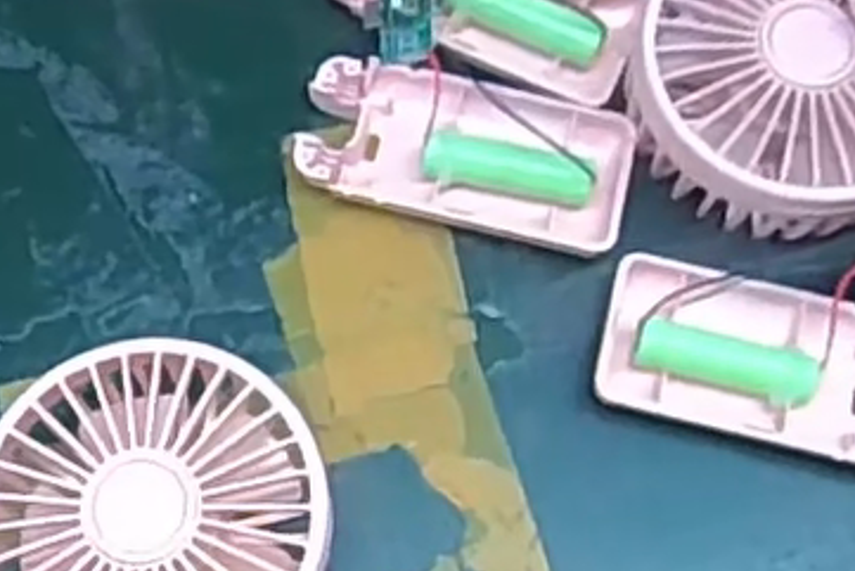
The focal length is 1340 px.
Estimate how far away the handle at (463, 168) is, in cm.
39.1
